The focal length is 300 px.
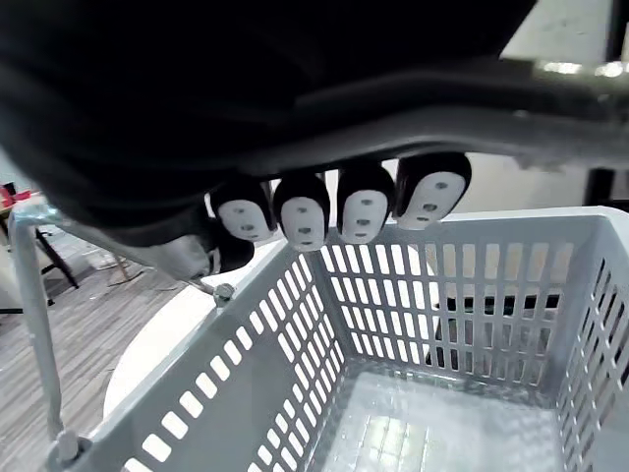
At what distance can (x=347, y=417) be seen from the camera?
0.303 meters

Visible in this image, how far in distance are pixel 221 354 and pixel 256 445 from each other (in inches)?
3.44

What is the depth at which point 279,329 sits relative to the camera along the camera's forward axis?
0.834 ft

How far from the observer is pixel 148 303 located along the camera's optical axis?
1.830m

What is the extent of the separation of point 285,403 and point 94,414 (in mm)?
1329

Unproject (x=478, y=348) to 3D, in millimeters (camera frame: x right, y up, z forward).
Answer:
(154, -92, 267)

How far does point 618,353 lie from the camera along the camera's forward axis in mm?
155

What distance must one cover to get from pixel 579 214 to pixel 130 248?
0.241 metres

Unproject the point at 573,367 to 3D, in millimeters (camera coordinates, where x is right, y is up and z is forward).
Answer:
(203, -92, 222)

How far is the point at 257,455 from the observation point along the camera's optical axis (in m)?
0.229

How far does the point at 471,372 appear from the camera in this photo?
28.7 centimetres

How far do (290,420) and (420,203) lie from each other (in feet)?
0.816

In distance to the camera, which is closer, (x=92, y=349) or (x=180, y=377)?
(x=180, y=377)

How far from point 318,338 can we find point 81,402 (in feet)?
4.773

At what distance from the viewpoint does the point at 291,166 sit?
0.070 metres

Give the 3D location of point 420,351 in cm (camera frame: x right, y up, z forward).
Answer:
(11.5, -10.6, 30.0)

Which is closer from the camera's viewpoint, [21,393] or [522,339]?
[522,339]

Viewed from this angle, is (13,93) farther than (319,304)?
No

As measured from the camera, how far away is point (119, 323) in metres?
1.726

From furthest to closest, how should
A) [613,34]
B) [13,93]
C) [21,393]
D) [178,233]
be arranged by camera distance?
[21,393] > [613,34] > [178,233] > [13,93]

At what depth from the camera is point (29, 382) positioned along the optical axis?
1.483m

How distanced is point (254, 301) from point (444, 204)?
179 millimetres

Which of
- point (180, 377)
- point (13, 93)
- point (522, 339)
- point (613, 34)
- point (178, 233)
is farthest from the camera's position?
point (613, 34)
